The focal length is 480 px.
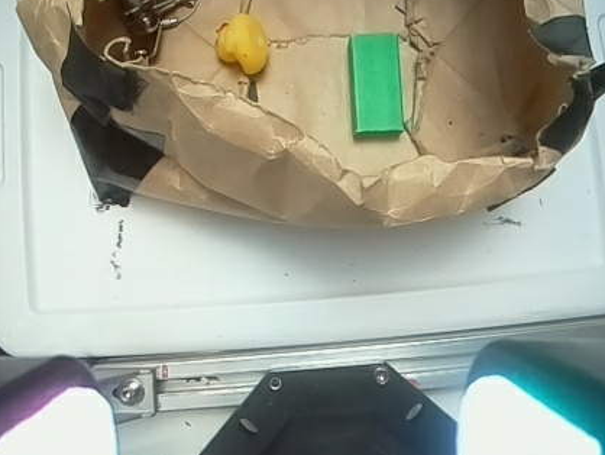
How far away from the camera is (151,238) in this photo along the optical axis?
28.4cm

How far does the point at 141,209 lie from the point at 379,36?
0.586 ft

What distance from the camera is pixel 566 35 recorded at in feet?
0.635

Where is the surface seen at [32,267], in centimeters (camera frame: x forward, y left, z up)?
(28.0, 16.5, -2.5)

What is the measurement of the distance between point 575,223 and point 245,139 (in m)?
0.220

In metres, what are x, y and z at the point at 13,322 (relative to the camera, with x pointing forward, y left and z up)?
(0.277, 0.176, -0.058)

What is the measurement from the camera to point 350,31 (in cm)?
29.9

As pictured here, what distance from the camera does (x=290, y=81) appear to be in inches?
11.61

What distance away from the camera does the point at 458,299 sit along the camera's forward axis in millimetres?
289

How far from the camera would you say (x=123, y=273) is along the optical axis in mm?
283

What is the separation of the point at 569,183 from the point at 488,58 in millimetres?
92

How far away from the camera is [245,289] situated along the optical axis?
0.285 m

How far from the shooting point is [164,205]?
0.286 meters

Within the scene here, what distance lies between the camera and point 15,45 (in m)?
0.289

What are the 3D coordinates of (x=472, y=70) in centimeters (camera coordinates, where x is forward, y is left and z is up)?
(29.6, -10.6, 9.7)

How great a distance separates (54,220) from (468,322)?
258mm

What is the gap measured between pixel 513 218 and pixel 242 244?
164mm

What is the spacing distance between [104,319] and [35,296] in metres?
0.046
